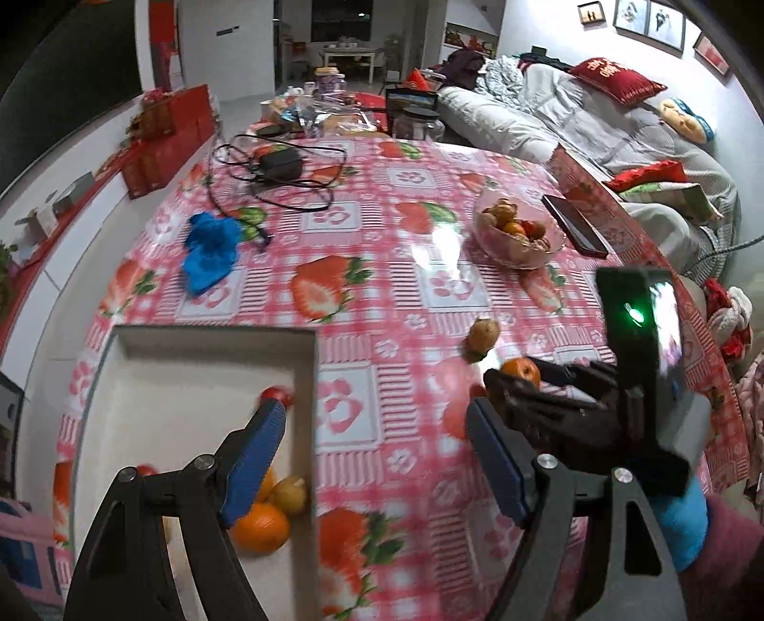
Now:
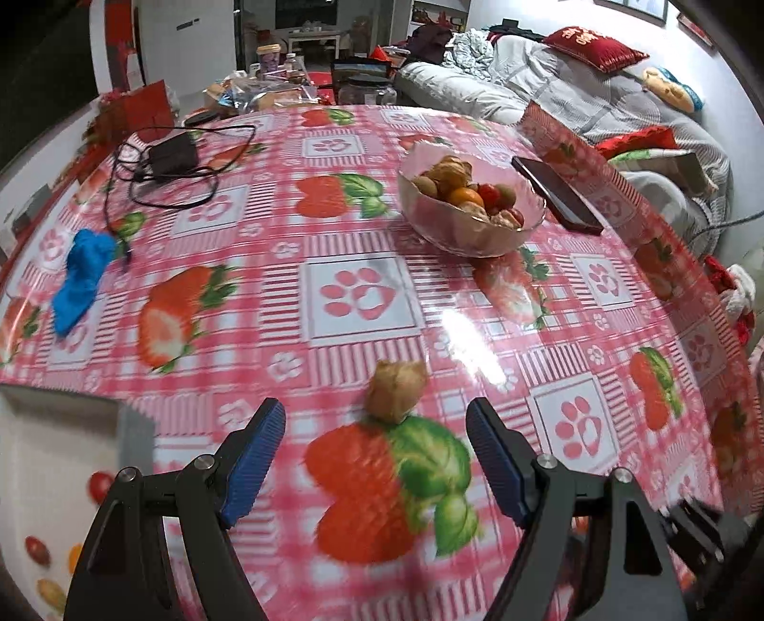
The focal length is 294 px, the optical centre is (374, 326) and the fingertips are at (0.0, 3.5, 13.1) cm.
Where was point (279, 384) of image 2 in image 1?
[413, 331]
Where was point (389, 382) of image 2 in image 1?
[483, 328]
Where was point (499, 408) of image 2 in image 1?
[536, 356]
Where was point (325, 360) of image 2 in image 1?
[439, 320]
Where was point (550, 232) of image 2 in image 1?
[568, 255]
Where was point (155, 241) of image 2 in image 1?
[287, 233]
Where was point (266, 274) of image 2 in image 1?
[391, 267]
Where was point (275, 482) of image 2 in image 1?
[415, 387]
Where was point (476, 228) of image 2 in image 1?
[522, 250]
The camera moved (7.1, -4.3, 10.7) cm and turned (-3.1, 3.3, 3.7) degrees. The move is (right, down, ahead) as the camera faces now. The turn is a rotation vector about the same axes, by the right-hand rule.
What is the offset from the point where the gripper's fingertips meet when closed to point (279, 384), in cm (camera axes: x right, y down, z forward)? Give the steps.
In image 1: (413, 331)
Lens distortion: small
With the camera's turn undone = (413, 331) rotated by (3.1, -3.3, -3.7) degrees = (396, 313)
Disparity in x = 396 - 279 = 117 px
Pixels from centre = 396 - 374 = 22 px
Depth = (focal length * move right - pixels from centre * move ahead) / disparity = (294 * 7.1 - 22 * 10.7) / 117 = (2087.4 - 235.4) / 117 = 1852 / 117 = 15.8 cm
Right of the camera: about -5.4 cm
Down from the camera: about 3.3 cm
From the fingertips = (right, down, depth) - fingertips = (-5.4, 3.3, 15.8) - (0.0, 3.5, 13.1) = (-5.4, -0.2, 2.7) cm
Between the fingers? no
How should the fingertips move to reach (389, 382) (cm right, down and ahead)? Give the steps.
In image 1: (483, 328)
Lens distortion: small
With the camera's turn undone = (483, 328) rotated by (3.1, -3.3, -3.7) degrees = (464, 306)
Disparity in y = 306 - 382 = -76 px
Pixels from centre = 306 - 326 = -20 px
Depth = (focal length * move down - pixels from centre * move ahead) / disparity = (294 * (-4.3) - (-20) * 10.7) / (-76) = (-1264.2 - (-214)) / (-76) = -1050.2 / (-76) = 13.8 cm
Right of the camera = (x - centre x) * depth / focal length = (389 - 374) * 13.8 / 294 = 0.7 cm
Down from the camera = (y - centre y) * depth / focal length = (382 - 326) * 13.8 / 294 = 2.6 cm
From the fingertips = (right, down, depth) - fingertips = (0.7, 2.6, 13.8) - (0.0, 3.5, 13.1) = (0.7, -0.9, 0.7) cm
Between the fingers? maybe
